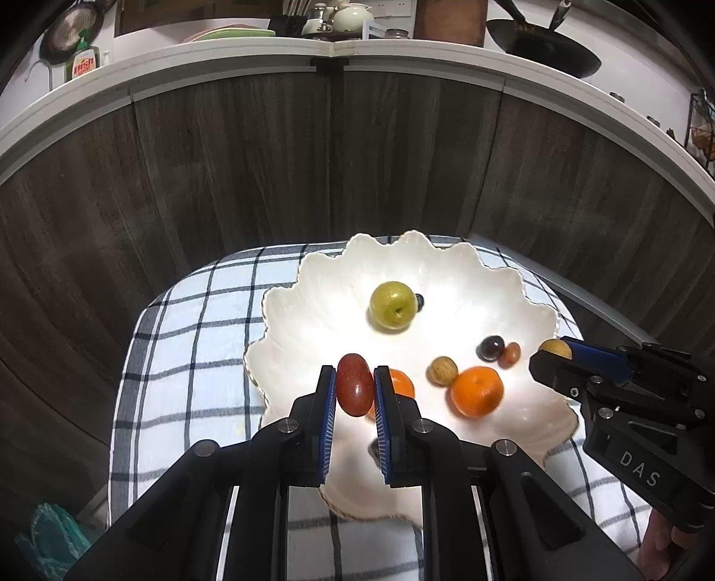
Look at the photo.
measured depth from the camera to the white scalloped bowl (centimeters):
26.1
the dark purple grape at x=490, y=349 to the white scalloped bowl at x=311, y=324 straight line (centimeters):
18.1
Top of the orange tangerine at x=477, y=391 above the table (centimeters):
4.9
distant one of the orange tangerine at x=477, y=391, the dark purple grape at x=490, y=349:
dark purple grape
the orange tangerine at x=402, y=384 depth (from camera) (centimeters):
20.6
